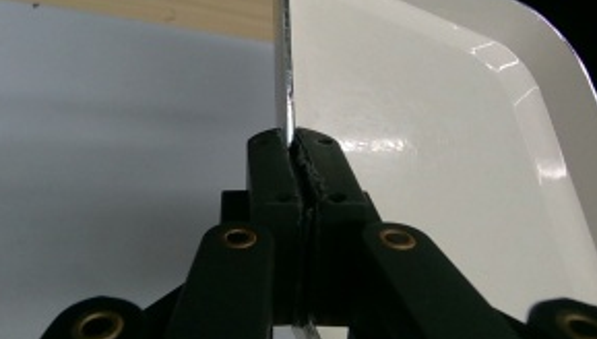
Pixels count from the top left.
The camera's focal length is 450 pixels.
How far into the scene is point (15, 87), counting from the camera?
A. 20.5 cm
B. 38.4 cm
A.
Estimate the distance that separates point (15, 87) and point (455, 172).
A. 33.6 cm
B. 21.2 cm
B.
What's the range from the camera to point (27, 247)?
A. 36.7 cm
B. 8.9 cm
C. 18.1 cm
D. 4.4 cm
C.
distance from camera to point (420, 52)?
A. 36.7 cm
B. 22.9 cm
B.
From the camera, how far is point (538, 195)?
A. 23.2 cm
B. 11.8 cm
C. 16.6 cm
A.
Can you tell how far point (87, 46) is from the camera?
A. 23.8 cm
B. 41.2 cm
A.
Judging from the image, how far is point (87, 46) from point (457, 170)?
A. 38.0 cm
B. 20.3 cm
B.
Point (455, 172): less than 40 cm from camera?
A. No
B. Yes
B.
